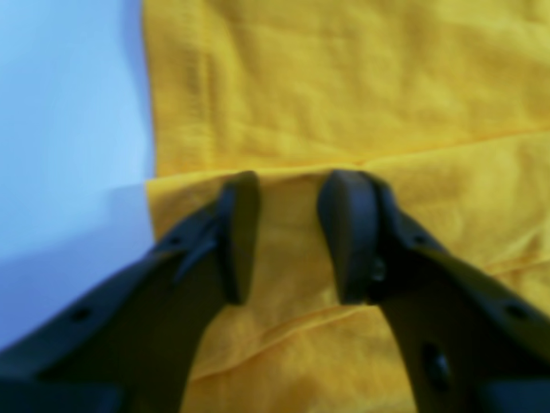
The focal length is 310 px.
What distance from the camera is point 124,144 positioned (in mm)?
117

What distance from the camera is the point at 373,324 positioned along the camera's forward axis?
0.125 metres

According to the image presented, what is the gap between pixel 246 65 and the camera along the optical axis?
0.409ft

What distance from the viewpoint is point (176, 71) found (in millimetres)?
118

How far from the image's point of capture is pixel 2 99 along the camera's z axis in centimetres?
11.9

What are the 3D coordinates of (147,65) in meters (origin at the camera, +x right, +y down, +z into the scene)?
(-0.045, -0.050, 0.115)

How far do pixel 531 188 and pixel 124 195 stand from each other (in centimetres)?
16.4

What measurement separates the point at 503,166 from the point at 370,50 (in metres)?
0.075

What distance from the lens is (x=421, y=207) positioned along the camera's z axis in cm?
11.4

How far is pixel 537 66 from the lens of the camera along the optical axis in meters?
0.125

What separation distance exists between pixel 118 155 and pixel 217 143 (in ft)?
0.115

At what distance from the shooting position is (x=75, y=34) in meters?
0.114

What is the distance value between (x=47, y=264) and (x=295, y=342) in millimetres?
100

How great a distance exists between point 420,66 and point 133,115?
0.116 metres

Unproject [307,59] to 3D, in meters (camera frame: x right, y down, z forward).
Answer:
(0.013, -0.059, 0.126)

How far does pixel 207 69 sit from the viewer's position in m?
0.120

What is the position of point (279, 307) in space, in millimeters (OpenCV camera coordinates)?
(2, 39, 121)

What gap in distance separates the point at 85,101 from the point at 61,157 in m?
0.022
